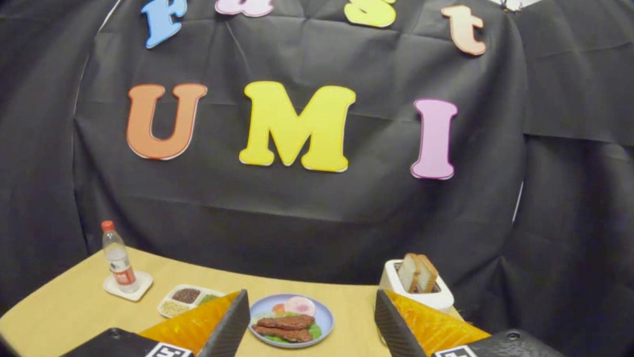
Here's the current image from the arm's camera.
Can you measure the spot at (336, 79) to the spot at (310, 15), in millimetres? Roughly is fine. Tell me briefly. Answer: Roughly 302 mm.
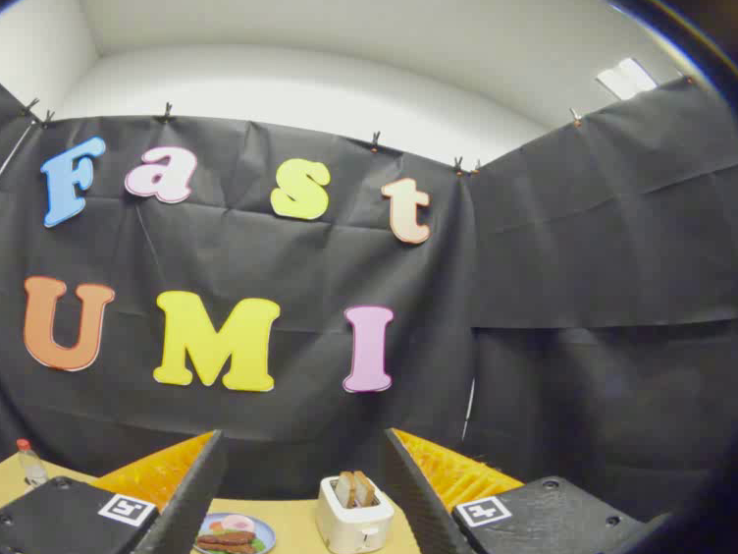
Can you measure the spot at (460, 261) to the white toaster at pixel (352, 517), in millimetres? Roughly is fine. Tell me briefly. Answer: Roughly 992 mm.
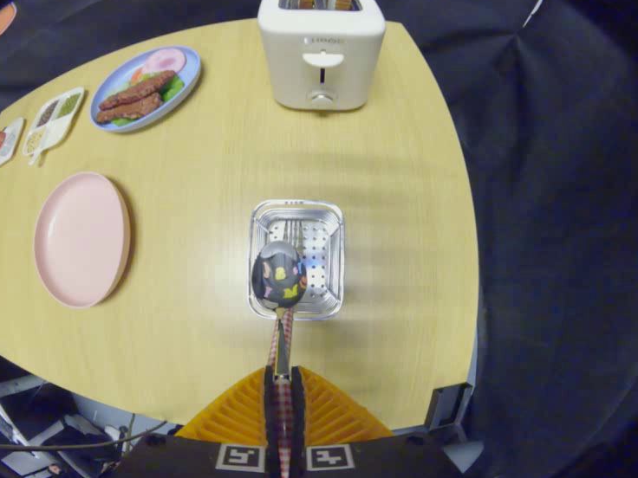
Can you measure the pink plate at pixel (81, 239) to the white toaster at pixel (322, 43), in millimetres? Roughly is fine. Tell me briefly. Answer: Roughly 417 mm.
